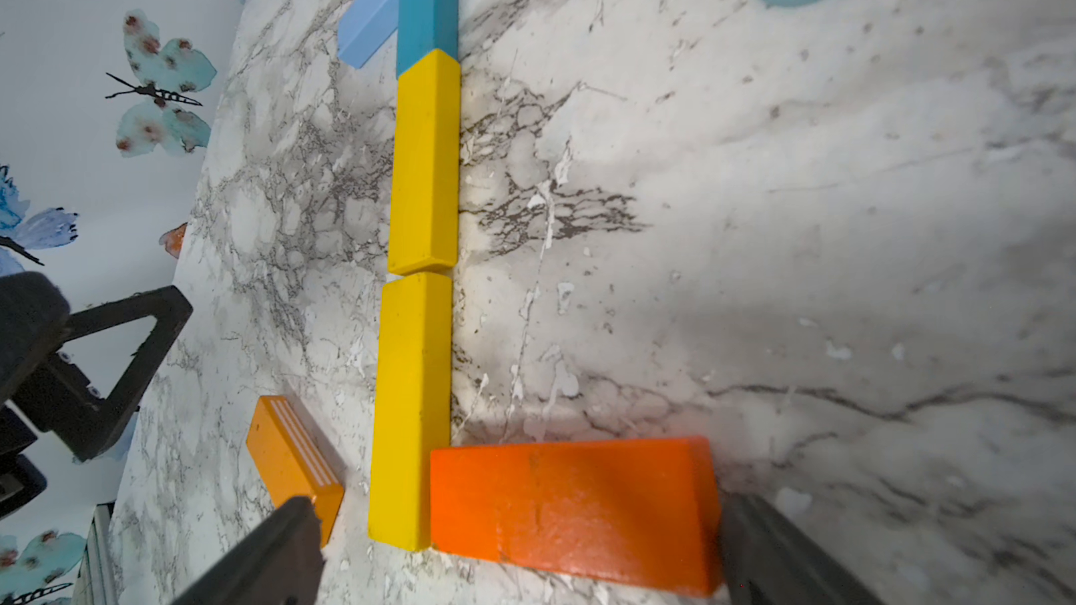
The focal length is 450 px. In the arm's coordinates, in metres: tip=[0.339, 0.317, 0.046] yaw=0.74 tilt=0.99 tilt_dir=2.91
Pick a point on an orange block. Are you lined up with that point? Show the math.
Orange block: at (565, 511)
Going straight down, the gripper lands at: (575, 510)
Error right in the image ~ -0.003 m
Error up in the image ~ -0.001 m
Image right, in the arm's axes = (cos(yaw), sin(yaw)) = (cos(0.74), sin(0.74)) = (0.738, 0.674)
Image up, in the arm's axes = (-sin(yaw), cos(yaw)) = (-0.674, 0.738)
Move = error right * image right + error up * image up = -0.003 * (0.738, 0.674) + (-0.001) * (-0.674, 0.738) = (-0.002, -0.003) m
Goal = tip + move = (0.339, 0.317) + (-0.002, -0.003) = (0.337, 0.314) m
Length of the move = sqrt((-0.002)**2 + (-0.003)**2) = 0.004 m
Lined up (within 0.02 m)? 0.004 < 0.02, so yes
